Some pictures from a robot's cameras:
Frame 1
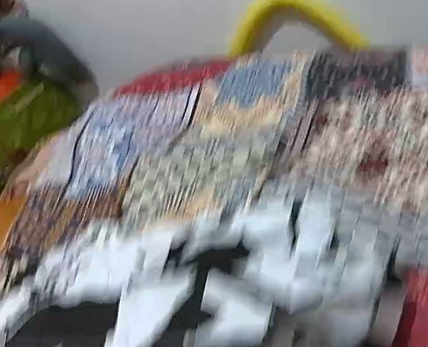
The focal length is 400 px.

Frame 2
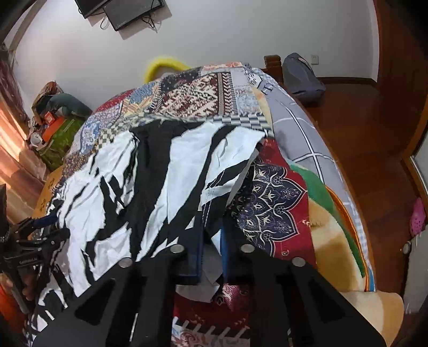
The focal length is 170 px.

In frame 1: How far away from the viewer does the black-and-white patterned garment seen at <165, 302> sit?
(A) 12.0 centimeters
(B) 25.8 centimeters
(B)
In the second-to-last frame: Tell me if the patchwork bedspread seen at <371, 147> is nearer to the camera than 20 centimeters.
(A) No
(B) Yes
(A)
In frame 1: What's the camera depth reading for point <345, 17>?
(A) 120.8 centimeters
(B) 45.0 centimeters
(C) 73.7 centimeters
(A)
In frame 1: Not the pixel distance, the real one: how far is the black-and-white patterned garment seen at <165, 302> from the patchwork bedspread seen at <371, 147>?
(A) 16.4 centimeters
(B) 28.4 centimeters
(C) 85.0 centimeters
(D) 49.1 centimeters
(B)
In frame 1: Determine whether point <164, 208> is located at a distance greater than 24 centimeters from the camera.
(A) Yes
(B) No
(A)
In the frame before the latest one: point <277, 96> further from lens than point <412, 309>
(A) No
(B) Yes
(B)
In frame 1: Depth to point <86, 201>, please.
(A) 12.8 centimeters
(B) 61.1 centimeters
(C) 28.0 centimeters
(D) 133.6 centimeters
(B)
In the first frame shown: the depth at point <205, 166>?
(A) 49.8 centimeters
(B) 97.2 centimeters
(A)
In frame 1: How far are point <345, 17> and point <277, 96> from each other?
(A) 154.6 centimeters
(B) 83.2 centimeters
(B)
